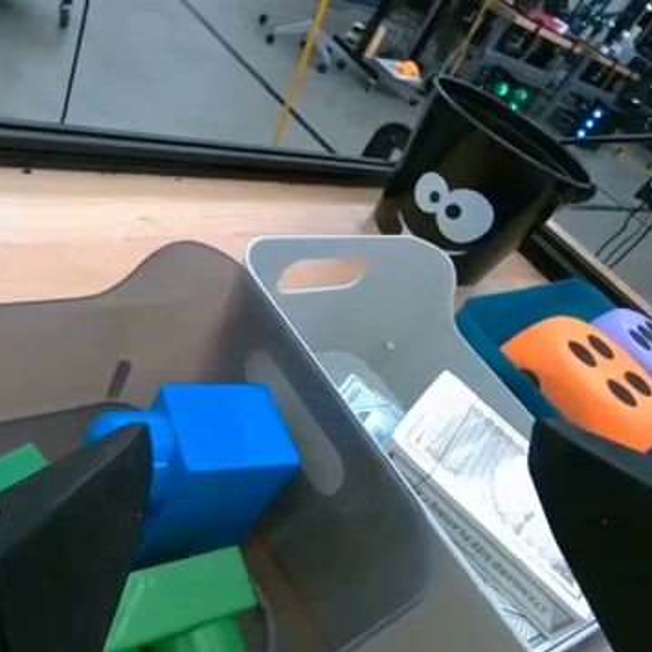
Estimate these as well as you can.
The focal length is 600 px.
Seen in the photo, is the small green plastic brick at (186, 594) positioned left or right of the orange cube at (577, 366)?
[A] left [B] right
A
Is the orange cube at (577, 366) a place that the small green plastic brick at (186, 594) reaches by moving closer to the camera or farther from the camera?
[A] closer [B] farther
B
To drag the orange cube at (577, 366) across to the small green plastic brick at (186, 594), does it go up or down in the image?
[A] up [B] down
B
